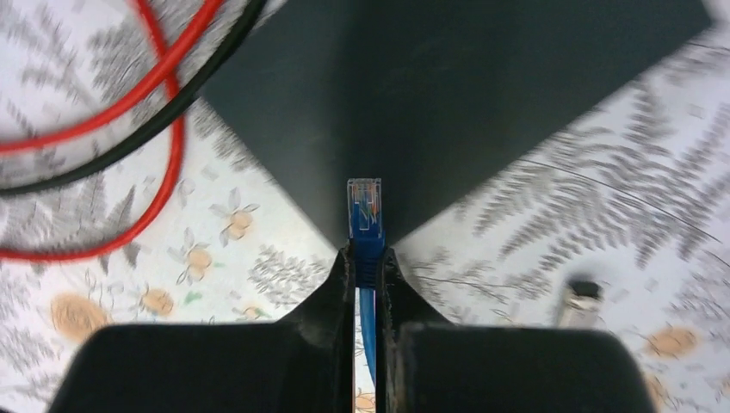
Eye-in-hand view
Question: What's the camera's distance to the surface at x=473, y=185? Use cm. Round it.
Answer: About 15 cm.

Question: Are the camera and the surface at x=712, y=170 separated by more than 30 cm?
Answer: No.

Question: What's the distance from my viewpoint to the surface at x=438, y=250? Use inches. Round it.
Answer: About 7 in.

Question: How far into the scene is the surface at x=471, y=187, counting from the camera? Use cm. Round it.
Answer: About 15 cm.

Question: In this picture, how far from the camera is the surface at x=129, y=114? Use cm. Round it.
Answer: About 18 cm.

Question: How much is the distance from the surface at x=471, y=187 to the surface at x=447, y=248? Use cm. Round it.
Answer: About 5 cm.

